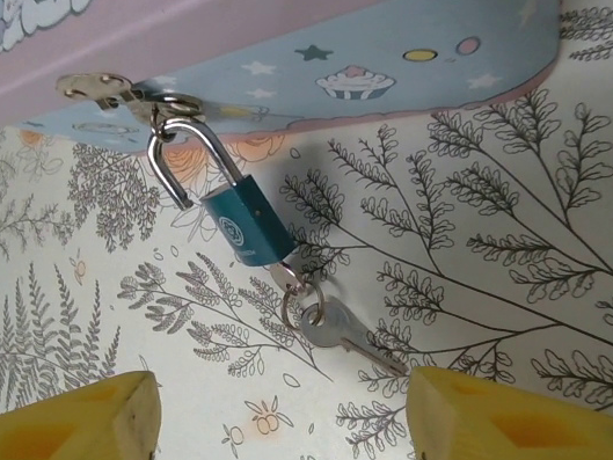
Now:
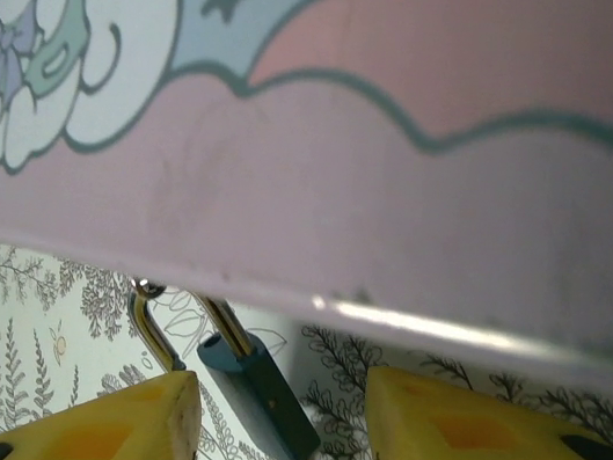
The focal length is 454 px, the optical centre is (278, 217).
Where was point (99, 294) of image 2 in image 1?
[111, 216]
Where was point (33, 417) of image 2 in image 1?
[61, 336]
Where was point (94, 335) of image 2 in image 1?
[110, 250]
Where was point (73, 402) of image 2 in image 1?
[96, 310]
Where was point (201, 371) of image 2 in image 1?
[203, 247]
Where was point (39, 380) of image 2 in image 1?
[64, 303]
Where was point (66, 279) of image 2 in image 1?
[81, 213]
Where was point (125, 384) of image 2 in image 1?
[141, 279]
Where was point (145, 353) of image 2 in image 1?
[156, 249]
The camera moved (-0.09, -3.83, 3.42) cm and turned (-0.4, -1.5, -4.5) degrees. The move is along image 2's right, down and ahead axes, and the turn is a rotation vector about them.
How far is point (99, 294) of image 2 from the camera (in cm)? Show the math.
Match in image 1: (111, 216)
Lens distortion: small
With the camera's turn undone = (111, 216) rotated by (0.4, 1.5, 4.5) degrees = (125, 200)
Shift in y = 200 - 294 = -94 px
Pixels from centre = 200 - 217 = -17 px
Depth = (focal length * move down - pixels from centre * move ahead) / shift = (454 * (-3.83) - (-17) * 3.42) / (-94) = (-1738.82 - (-58.14)) / (-94) = -1680.68 / (-94) = 17.9 cm
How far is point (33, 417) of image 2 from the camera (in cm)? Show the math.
Match in image 1: (61, 336)
Lens distortion: small
With the camera's turn undone = (61, 336) rotated by (0.4, 1.5, 4.5) degrees = (67, 315)
Shift in y = 315 - 417 = -102 px
Pixels from centre = 315 - 217 = 98 px
Depth = (focal length * move down - pixels from centre * move ahead) / shift = (454 * (-3.83) - 98 * 3.42) / (-102) = (-1738.82 - 335.16) / (-102) = -2073.98 / (-102) = 20.3 cm
